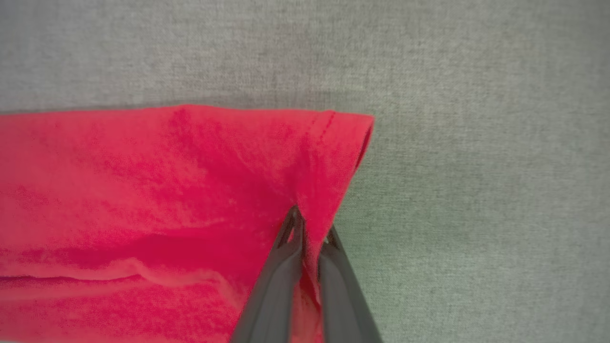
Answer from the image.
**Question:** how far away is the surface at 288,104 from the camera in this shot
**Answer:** 11.1 centimeters

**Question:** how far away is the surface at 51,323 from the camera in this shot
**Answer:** 11.7 centimeters

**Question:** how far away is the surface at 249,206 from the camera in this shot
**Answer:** 10.9 centimeters

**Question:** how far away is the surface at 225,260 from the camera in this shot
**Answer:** 11.1 centimeters

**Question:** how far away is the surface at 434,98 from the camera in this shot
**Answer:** 11.1 centimeters

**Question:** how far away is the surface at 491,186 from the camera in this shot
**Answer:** 11.5 centimeters

